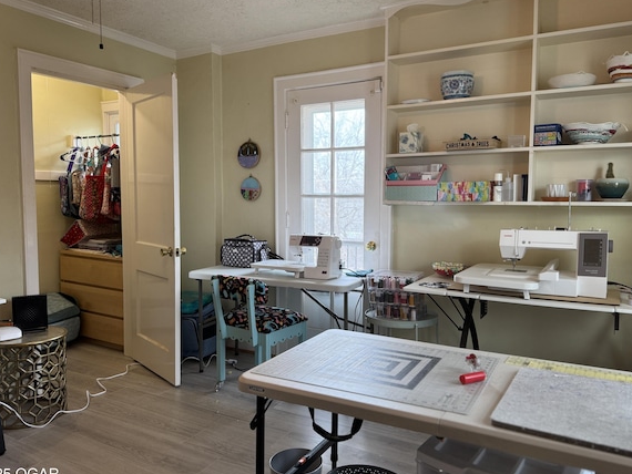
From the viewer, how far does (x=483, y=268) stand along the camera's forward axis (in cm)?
273

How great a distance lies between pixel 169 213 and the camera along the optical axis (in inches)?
127

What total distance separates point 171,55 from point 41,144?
1388mm

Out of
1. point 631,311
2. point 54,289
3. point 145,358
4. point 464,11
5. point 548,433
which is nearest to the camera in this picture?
point 548,433

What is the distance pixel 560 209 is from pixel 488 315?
0.76 m

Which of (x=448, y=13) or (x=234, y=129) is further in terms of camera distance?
(x=234, y=129)

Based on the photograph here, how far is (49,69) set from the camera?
3240 mm

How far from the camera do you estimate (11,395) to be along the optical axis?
9.29 ft

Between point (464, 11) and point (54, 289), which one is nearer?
point (464, 11)

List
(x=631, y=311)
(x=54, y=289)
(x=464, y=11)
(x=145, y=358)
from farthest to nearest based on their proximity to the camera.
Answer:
1. (x=54, y=289)
2. (x=145, y=358)
3. (x=464, y=11)
4. (x=631, y=311)

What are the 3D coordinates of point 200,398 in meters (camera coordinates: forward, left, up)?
(3.12, 0.72, -1.00)

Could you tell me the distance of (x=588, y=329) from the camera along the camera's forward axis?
111 inches

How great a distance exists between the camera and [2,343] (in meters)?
2.73

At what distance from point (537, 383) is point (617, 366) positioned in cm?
181

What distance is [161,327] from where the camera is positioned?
3.40 m

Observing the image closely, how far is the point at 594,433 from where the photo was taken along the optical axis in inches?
42.8

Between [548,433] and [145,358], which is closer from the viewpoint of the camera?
[548,433]

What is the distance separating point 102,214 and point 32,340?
1.57 m

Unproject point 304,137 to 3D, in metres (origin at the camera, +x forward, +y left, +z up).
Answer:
(3.70, 0.09, 0.74)

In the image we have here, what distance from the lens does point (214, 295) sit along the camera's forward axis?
10.2 feet

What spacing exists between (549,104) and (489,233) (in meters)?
0.81

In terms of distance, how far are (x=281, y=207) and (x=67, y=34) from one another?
73.2 inches

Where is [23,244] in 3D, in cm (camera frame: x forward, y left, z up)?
(317, 184, -5)
